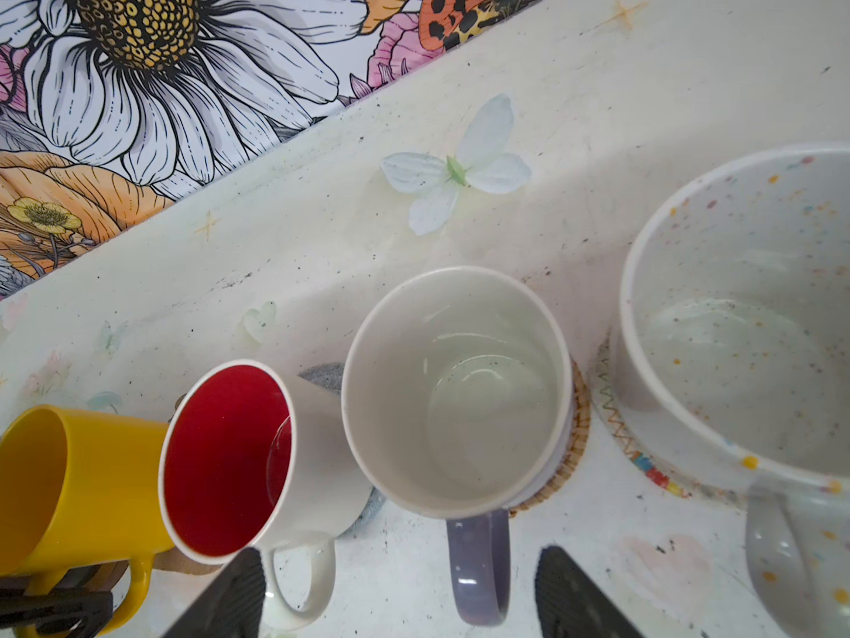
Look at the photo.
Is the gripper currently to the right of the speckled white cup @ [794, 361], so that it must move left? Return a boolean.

False

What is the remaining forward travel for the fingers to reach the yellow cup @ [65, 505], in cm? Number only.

7.4

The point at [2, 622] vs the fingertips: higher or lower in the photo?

Lower

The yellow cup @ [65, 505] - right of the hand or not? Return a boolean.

False

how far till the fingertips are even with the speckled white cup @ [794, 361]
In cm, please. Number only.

8.5

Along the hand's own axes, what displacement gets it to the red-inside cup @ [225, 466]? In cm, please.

left by 10.2, down by 7.4, forward by 10.8

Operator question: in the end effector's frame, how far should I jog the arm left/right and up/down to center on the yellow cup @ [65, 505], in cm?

left by 16.5, down by 6.5

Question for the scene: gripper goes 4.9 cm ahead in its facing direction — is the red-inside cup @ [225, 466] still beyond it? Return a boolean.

True

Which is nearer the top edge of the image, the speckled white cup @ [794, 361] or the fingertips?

The speckled white cup @ [794, 361]

